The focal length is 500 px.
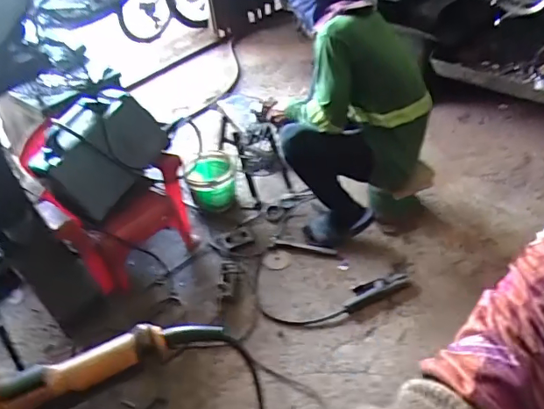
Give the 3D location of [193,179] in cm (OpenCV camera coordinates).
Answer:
(-28.7, -9.1, 182.2)

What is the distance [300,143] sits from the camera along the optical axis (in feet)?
4.78

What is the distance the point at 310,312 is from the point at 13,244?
2.953 feet

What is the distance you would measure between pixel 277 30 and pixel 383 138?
1.41m

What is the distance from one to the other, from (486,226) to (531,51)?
79.3cm

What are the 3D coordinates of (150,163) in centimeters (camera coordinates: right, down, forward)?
(-40.1, -13.4, 164.7)

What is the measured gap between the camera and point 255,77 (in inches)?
95.40

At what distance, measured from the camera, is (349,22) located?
4.570 feet

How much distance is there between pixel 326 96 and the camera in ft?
5.18

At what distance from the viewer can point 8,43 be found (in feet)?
4.04

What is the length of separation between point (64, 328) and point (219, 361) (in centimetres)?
49.5

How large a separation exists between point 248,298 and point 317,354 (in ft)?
0.94

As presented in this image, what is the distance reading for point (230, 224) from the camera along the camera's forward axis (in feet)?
5.97

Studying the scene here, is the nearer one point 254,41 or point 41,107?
point 41,107

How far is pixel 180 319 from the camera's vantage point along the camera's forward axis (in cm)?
154.9

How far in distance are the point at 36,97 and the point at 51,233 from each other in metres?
0.43

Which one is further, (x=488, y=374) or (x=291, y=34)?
(x=291, y=34)

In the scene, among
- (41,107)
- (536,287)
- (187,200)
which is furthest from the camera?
(187,200)

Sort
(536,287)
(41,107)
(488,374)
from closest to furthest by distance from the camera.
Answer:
(488,374) < (536,287) < (41,107)

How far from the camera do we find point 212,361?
143.8cm

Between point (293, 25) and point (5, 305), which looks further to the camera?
point (293, 25)

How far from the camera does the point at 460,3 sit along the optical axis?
6.107ft

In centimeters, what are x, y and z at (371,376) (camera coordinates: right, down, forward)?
(27.4, 47.0, 137.1)
